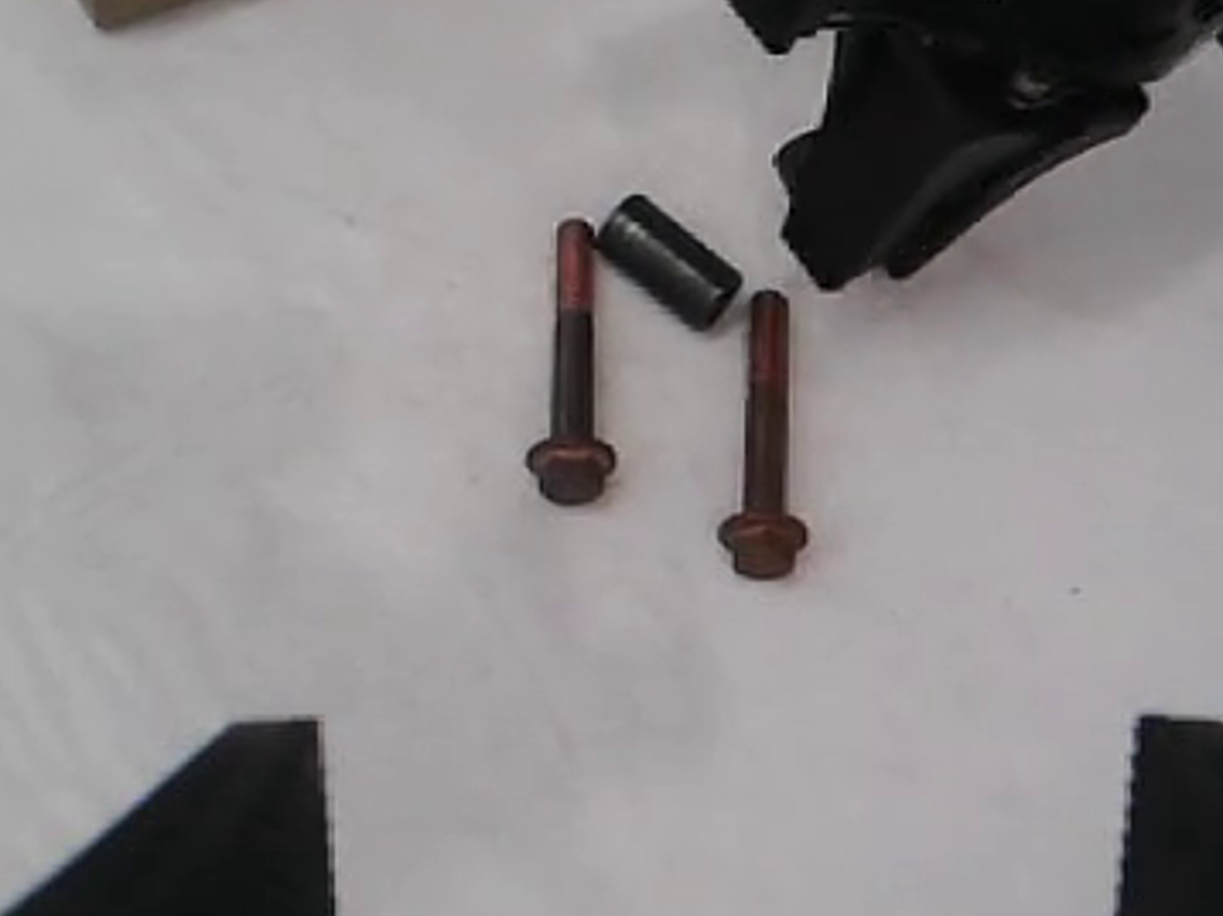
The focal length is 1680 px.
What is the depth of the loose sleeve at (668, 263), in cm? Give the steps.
Actual span ≈ 3.5 cm
Opposite edges: (608, 214), (725, 309)
Apparent span = √((725 − 608)² + (309 − 214)²) = 151 px
Depth = focal length × actual span ÷ apparent span = 1680 × 3.5 ÷ 151 = 38.9 cm
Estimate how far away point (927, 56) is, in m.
0.318
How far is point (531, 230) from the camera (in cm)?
40.2
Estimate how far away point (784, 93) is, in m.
0.433
